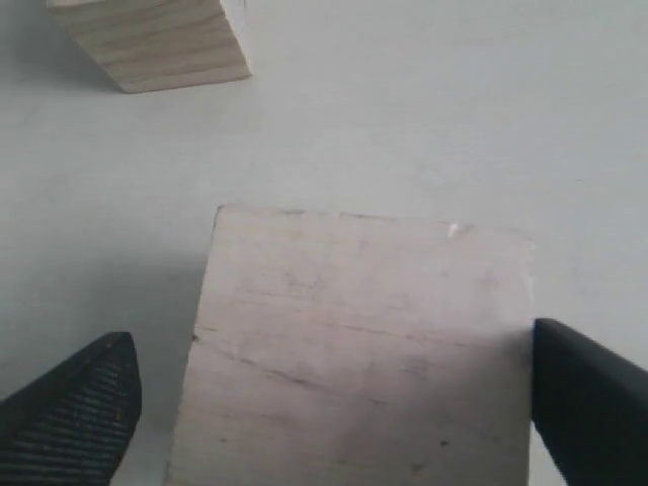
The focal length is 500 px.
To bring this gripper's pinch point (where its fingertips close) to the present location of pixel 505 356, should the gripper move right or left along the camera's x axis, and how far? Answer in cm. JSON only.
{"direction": "right", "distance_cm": 3.6}

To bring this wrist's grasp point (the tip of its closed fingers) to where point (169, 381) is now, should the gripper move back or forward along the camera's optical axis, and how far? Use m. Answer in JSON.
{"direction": "forward", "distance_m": 0.084}

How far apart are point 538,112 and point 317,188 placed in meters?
0.100

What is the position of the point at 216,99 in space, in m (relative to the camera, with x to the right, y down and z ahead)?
(-0.050, -0.058, 0.234)

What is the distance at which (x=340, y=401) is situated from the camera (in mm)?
103

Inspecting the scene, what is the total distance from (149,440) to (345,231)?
5.55 inches

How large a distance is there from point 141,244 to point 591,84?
206 mm

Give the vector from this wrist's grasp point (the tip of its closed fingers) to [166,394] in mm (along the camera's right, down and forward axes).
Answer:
(-64, 35, 83)

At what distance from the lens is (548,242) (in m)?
0.201

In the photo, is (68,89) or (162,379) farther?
(68,89)

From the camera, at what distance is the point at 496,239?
0.355 ft

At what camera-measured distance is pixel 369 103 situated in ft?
0.738

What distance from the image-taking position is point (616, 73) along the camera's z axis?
21.6 cm

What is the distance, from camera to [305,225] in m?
0.114

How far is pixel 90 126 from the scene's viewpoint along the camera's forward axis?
237 millimetres

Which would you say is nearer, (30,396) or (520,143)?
(30,396)

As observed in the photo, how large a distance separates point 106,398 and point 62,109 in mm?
181

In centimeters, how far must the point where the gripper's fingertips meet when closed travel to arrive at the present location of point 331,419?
1.9

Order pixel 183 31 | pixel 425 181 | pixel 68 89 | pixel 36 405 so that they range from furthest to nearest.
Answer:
1. pixel 68 89
2. pixel 425 181
3. pixel 183 31
4. pixel 36 405

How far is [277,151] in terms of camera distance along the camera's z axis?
0.734 feet

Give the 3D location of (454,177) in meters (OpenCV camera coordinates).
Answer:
(0.056, -0.020, 0.212)

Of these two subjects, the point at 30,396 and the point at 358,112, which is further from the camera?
the point at 358,112

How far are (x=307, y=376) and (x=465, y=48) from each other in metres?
0.178

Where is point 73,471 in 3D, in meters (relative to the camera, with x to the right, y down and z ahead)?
(-0.047, 0.046, 0.094)

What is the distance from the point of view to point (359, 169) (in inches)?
8.57

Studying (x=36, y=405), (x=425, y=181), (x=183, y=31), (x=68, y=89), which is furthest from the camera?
(x=68, y=89)

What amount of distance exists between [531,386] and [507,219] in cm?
11.5
